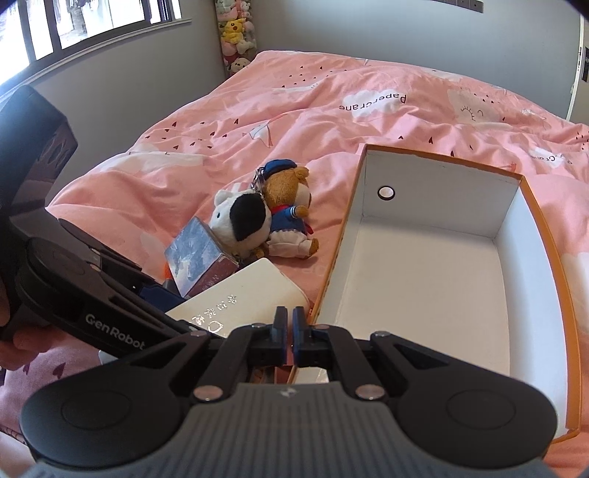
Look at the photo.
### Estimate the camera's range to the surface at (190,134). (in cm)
57.2 centimeters

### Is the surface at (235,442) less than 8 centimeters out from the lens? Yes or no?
yes

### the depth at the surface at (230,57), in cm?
165.3 centimeters

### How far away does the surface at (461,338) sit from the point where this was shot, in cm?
24.8 centimeters

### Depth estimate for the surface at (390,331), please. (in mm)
269 millimeters

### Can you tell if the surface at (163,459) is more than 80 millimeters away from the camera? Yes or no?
no

